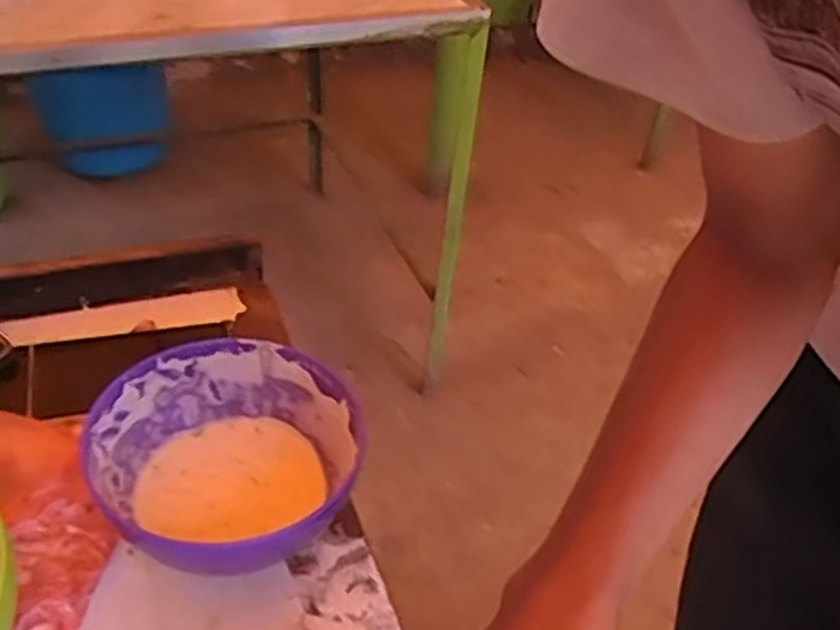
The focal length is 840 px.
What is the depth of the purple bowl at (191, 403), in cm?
49.7
